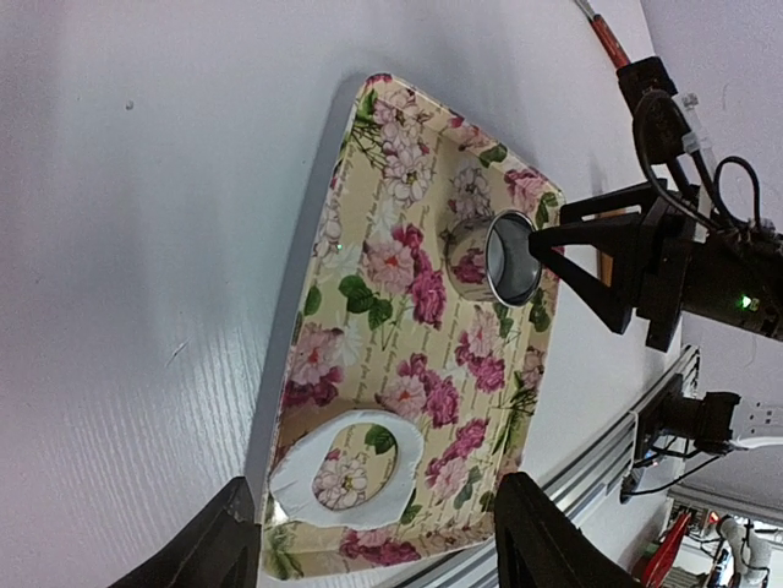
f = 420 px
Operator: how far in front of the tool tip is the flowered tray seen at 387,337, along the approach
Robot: approximately 14.0 centimeters
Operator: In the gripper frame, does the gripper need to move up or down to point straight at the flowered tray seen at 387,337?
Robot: down
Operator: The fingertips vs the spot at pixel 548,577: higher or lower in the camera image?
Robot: higher
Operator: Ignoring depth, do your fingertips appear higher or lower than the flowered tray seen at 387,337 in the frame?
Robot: lower
